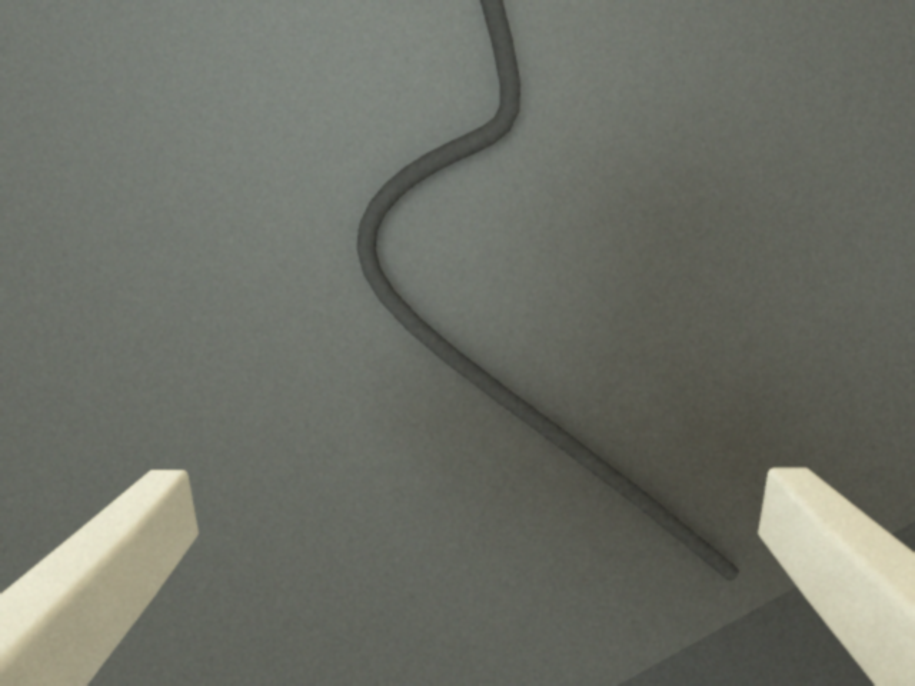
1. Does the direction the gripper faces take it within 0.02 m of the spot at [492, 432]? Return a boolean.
False
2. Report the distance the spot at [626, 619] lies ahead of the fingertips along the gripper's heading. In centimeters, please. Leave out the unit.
12.8
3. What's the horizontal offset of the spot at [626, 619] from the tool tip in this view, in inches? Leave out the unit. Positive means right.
2.8
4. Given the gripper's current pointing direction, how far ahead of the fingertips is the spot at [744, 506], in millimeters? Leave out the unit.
126
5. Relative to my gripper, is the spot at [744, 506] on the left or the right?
right
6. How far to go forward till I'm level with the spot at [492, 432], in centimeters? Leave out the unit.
12.7
